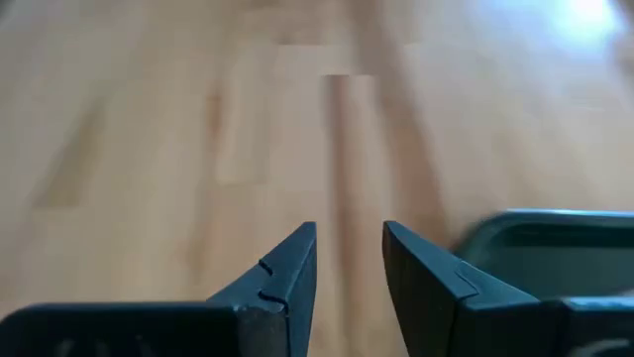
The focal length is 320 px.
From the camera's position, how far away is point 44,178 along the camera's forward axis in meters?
0.237

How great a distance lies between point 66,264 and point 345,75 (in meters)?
0.265

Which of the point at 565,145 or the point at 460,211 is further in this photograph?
the point at 565,145

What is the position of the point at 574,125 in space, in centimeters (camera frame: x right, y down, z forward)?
(24.0, -5.1, 30.1)

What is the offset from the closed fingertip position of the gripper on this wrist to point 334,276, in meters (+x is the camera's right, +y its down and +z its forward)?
(-0.001, 0.047, 0.111)

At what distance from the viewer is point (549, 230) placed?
0.766ft

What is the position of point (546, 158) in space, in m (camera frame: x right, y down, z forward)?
(0.199, -0.019, 0.281)

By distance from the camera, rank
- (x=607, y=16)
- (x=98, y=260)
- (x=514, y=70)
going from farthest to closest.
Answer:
(x=607, y=16)
(x=514, y=70)
(x=98, y=260)

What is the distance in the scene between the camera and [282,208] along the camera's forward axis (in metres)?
0.240

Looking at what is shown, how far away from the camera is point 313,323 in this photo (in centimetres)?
20.5

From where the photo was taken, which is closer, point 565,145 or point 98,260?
point 98,260

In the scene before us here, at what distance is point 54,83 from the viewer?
10.93 inches

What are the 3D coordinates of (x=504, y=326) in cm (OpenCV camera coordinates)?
(2.7, 2.2, 4.7)

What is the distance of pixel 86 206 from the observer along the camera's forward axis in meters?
0.229

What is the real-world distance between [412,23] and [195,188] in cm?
28.7

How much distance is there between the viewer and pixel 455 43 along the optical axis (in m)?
0.342

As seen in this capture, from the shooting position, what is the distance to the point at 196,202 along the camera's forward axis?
237mm

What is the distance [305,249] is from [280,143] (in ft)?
0.634

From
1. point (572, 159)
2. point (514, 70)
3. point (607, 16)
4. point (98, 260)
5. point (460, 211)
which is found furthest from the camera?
point (607, 16)

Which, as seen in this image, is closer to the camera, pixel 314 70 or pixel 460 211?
pixel 460 211

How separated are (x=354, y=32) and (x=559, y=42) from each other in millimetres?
234

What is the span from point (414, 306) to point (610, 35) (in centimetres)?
47.2

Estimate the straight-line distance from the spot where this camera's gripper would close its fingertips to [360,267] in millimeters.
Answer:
124

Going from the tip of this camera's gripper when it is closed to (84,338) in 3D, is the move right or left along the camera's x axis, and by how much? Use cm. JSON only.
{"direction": "left", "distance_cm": 3.7}

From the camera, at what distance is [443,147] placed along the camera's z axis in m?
0.278

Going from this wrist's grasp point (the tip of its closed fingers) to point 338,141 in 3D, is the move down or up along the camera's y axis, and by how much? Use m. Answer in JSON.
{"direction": "up", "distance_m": 0.051}

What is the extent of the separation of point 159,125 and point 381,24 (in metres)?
0.249
